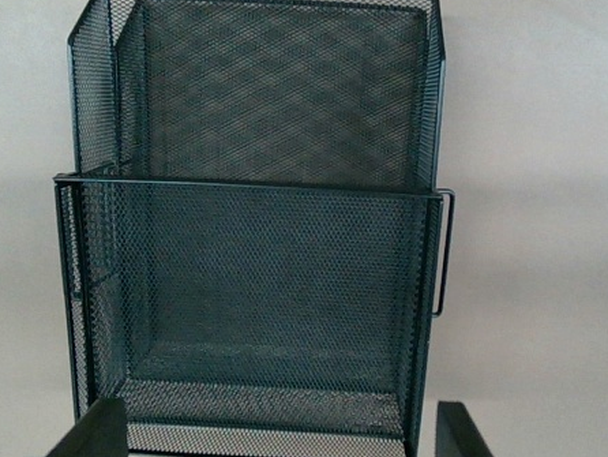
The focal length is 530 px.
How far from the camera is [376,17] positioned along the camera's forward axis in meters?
0.44

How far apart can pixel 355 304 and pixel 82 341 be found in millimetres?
239

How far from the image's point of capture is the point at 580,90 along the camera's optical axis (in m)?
0.45

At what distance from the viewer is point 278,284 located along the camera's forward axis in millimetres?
500

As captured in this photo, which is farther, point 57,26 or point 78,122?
point 57,26

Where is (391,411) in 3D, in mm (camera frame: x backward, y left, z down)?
(-435, -73, 151)

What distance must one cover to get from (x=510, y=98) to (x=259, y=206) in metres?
0.24

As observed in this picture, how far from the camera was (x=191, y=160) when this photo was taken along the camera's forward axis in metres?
0.48

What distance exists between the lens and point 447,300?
1.648 feet

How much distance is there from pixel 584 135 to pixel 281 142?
270 mm

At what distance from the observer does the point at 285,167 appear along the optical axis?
481 mm

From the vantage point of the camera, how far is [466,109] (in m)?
0.46

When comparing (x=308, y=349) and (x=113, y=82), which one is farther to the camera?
(x=308, y=349)

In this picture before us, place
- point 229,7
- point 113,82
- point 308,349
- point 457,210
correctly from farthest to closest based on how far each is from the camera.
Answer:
point 308,349, point 457,210, point 229,7, point 113,82

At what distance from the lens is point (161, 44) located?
1.502ft

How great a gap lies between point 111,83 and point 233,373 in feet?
0.93

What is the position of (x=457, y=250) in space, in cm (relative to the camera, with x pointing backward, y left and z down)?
(-49.0, -14.4, 2.0)
